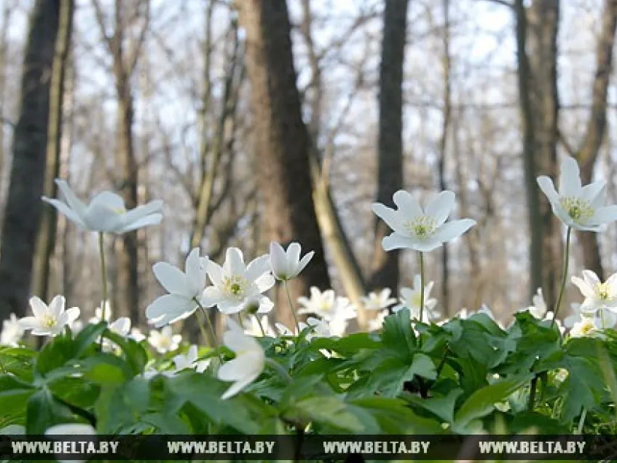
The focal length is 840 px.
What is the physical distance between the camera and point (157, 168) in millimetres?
34576

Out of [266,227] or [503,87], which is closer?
[266,227]

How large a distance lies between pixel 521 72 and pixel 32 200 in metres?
3.50

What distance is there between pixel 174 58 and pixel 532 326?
15032 mm

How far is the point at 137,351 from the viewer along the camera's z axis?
922 millimetres

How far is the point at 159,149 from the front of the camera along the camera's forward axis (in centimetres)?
1293

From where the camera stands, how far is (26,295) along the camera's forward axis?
5736mm

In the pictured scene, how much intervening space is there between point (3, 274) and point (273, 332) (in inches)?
134

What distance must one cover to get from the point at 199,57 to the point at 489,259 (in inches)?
490

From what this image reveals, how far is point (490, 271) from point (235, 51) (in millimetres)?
12925

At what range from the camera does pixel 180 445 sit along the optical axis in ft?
3.03

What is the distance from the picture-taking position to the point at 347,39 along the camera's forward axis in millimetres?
10312

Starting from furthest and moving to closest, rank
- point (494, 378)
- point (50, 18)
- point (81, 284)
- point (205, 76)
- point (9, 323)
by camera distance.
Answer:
point (81, 284), point (205, 76), point (50, 18), point (9, 323), point (494, 378)

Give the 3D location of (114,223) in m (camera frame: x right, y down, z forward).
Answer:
(-0.24, -0.01, 1.05)

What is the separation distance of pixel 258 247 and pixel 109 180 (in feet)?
34.3

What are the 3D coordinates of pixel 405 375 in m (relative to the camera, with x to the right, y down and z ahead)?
(0.12, 0.17, 1.01)

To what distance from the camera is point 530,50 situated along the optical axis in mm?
10060

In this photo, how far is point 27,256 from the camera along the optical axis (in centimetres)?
584

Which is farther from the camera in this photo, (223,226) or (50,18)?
(223,226)

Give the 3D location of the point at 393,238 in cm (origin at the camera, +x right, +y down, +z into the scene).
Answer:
(13, 1, 130)

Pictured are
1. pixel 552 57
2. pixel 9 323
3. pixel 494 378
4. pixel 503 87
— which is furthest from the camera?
pixel 503 87

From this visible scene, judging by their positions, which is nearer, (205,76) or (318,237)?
(318,237)

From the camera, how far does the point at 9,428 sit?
0.99 metres
